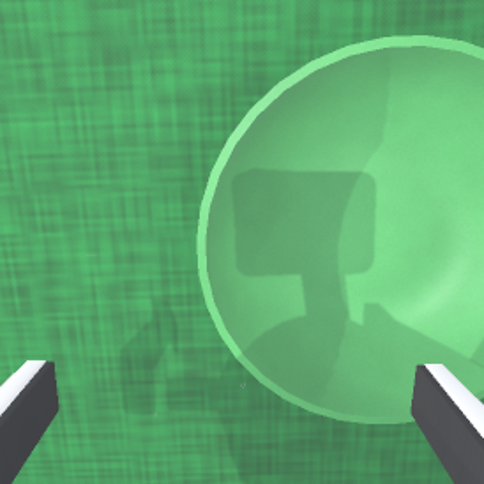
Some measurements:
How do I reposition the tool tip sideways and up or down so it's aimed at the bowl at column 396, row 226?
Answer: 66 mm to the right; 17 mm up
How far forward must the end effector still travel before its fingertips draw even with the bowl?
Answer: 89 mm
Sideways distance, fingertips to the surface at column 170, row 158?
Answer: 27 mm to the left
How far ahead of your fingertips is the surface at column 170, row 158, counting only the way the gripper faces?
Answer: 94 mm
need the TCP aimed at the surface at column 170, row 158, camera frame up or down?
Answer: up
